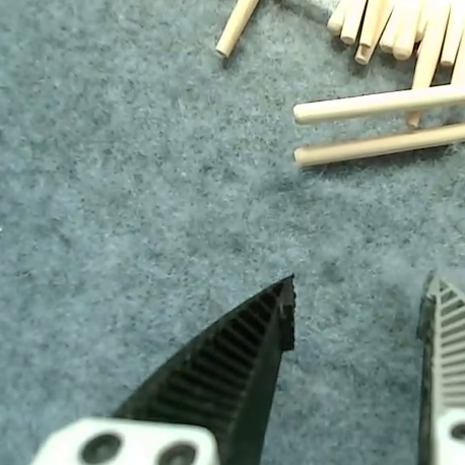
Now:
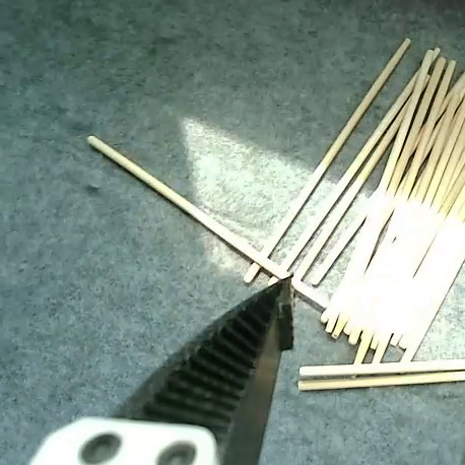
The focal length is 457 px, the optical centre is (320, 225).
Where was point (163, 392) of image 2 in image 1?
on the gripper
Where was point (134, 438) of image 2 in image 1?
on the gripper
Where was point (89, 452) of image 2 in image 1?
on the gripper
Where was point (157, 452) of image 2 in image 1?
on the gripper
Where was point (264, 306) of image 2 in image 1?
on the gripper
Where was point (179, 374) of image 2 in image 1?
on the gripper
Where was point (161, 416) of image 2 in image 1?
on the gripper
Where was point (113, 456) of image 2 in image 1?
on the gripper
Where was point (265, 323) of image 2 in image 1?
on the gripper
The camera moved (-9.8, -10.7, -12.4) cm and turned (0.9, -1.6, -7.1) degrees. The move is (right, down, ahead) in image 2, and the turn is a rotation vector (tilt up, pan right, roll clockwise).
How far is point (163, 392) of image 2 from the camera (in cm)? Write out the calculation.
Same point in image 1: it moves with the camera, so can't triangulate
Depth by eye: about 9.0 cm
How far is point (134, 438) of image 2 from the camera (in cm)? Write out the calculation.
Same point in image 1: it moves with the camera, so can't triangulate
Depth by eye: about 7.5 cm
